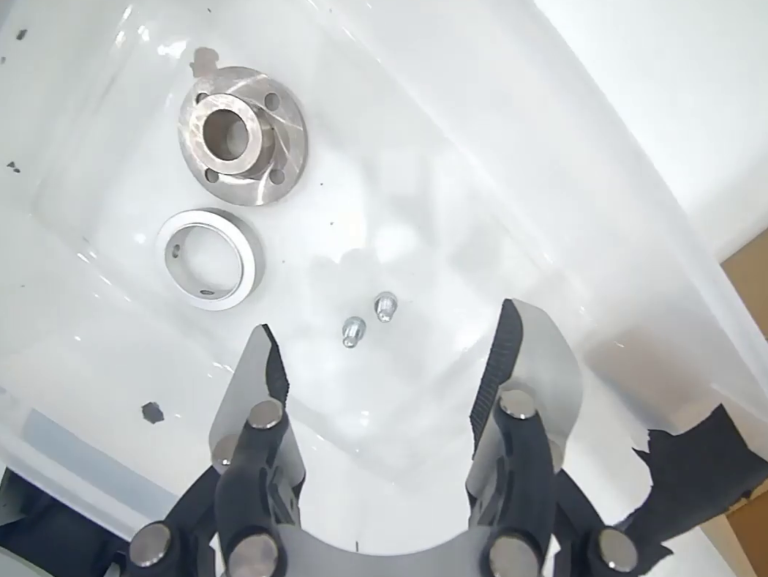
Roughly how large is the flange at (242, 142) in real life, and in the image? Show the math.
Actual span ≈ 6.5 cm
Opposite edges: (242, 67), (242, 205)
Apparent span = 205 − 67 = 138 px
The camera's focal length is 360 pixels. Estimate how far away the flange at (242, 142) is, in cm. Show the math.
Distance from the camera = focal length × actual span ÷ apparent span = 360 × 6.5 ÷ 138 = 17.0 cm
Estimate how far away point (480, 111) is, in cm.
16.8
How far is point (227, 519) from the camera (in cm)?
6.6
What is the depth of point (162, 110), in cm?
16.8
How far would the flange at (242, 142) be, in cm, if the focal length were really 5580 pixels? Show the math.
Distance from the camera = focal length × actual span ÷ apparent span = 5580 × 6.5 ÷ 138 = 262.8 cm
